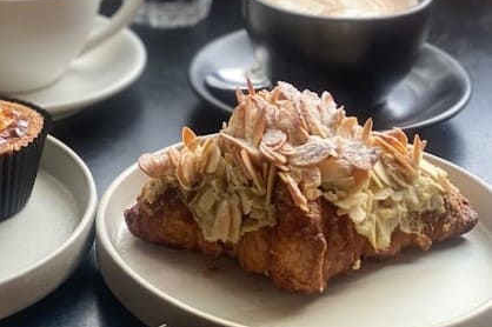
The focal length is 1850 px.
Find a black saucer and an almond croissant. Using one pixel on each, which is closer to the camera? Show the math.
Black saucer: at (399, 109), depth ~ 95.3 cm
Almond croissant: at (297, 192), depth ~ 78.7 cm
Compare the depths: 78.7 < 95.3
Answer: almond croissant
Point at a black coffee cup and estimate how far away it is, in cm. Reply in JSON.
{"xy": [336, 34], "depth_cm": 92.4}
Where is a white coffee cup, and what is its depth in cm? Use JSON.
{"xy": [19, 8], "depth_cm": 95.3}
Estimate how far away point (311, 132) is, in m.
0.812
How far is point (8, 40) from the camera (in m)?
0.960
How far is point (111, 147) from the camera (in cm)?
93.6
